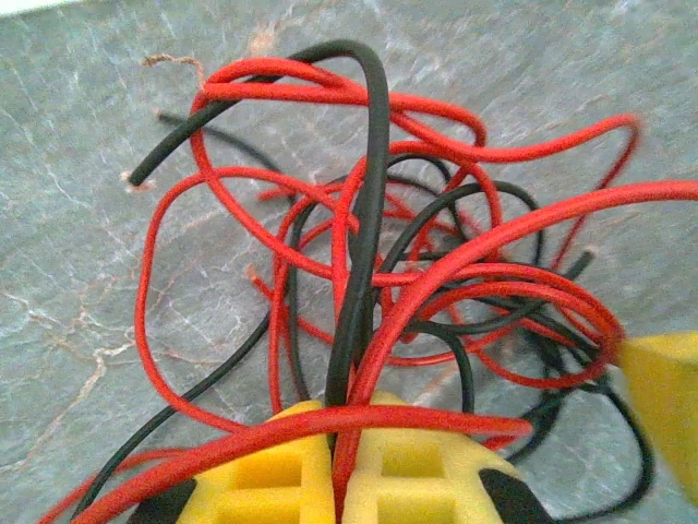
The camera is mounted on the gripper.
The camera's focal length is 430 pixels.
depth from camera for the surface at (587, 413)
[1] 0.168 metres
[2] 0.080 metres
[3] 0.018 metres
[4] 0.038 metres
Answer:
1
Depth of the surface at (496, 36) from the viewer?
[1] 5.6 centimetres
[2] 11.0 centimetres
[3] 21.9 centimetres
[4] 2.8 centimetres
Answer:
3
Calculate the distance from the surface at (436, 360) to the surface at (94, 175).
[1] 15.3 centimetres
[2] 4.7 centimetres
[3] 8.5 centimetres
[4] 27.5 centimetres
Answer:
1
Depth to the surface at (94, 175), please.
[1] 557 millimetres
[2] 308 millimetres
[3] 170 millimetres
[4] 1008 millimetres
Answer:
3
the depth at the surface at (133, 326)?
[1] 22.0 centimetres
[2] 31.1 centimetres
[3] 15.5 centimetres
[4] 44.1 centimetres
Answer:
3
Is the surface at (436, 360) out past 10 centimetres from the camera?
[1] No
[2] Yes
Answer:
2
